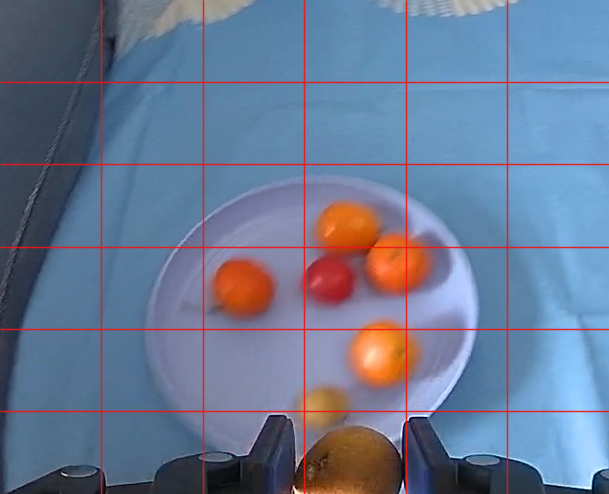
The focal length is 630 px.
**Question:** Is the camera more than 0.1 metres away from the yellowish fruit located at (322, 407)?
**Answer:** Yes

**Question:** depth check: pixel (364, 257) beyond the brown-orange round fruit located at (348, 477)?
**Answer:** Yes

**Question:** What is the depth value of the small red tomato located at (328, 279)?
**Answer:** 0.370 metres

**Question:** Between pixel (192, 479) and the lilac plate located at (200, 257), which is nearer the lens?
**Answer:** Pixel (192, 479)

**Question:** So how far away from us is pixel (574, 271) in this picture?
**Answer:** 0.374 metres

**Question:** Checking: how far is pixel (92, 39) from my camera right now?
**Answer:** 0.547 metres

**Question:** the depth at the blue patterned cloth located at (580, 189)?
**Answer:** 0.412 metres

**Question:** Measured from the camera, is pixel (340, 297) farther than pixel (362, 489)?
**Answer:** Yes

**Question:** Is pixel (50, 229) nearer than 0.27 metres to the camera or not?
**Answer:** No

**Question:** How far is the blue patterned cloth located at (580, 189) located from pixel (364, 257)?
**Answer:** 0.166 metres

